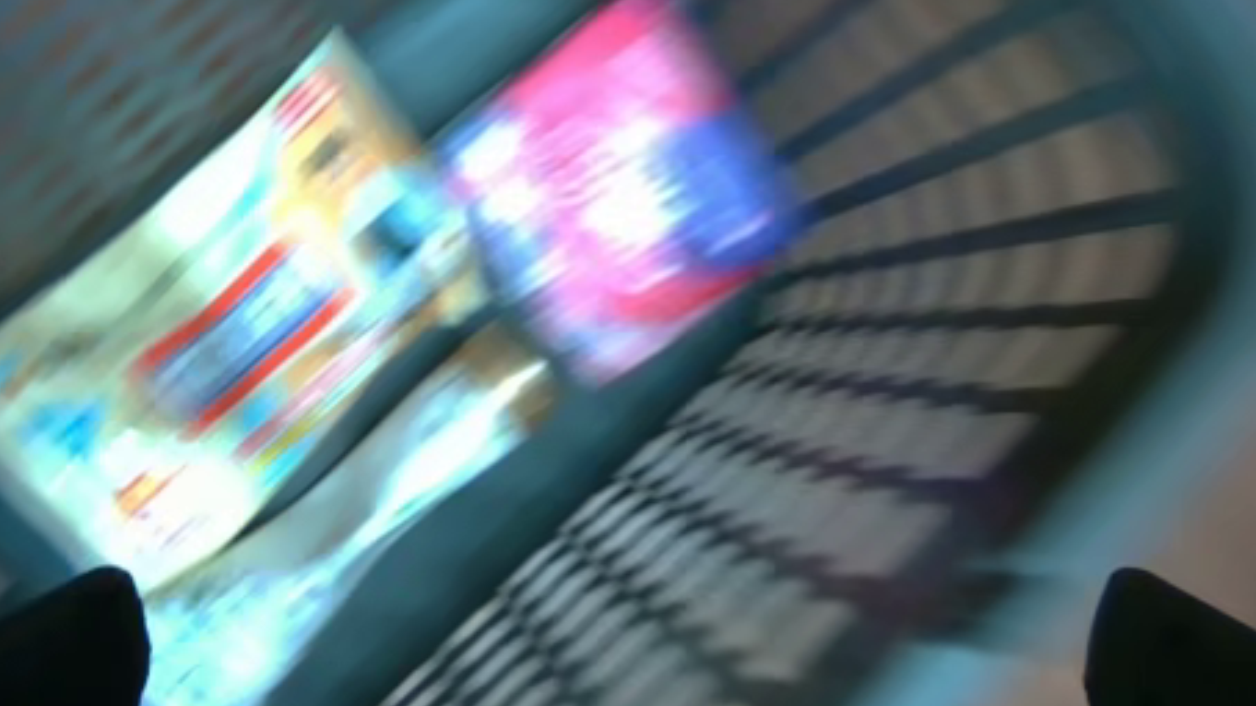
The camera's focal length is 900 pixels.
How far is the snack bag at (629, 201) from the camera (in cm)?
38.2
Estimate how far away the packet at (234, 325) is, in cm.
36.0
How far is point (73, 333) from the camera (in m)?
0.359
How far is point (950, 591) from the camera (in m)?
0.214
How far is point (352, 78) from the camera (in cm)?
38.8
